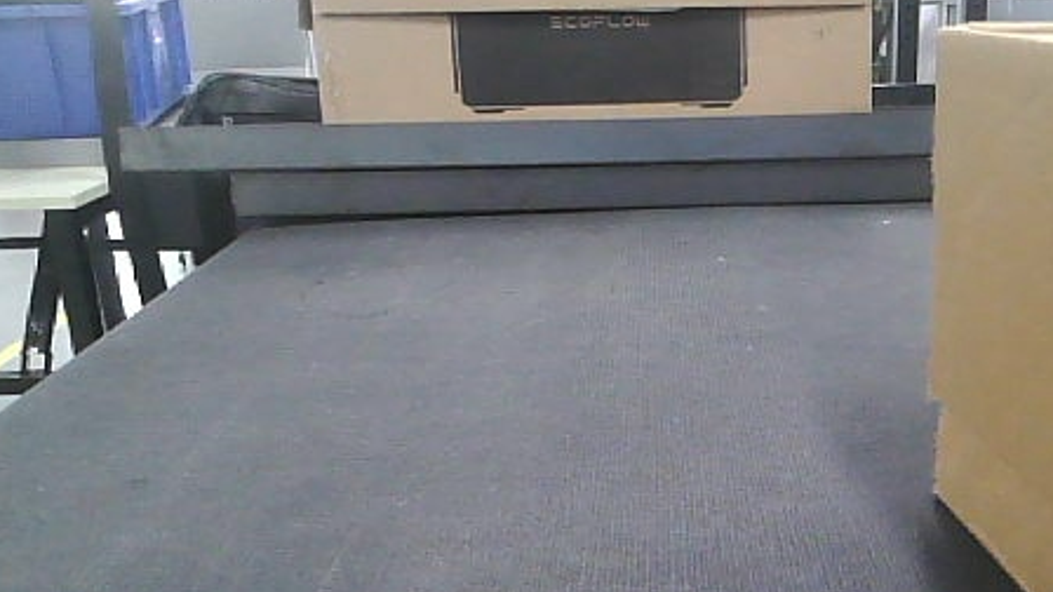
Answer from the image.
Jaw opening for the dark label near <600, 64>? Answer in centimeters. Roughly is fine. Tell me briefly.
Best guess: 8cm.
What is the direct line distance between the dark woven conveyor belt near <525, 424> and the dark label near <600, 64>? Answer in centimeters. Roughly is fine. Tell me briefly.
Roughly 54cm.
Looking at this picture, how long is the dark label near <600, 64>? Answer in centimeters. Roughly is fine. Tell me briefly.
I make the dark label near <600, 64> about 26cm.
The dark woven conveyor belt near <525, 424> and the dark label near <600, 64>: which is further from the camera? Tell me briefly.
The farther one is the dark label.
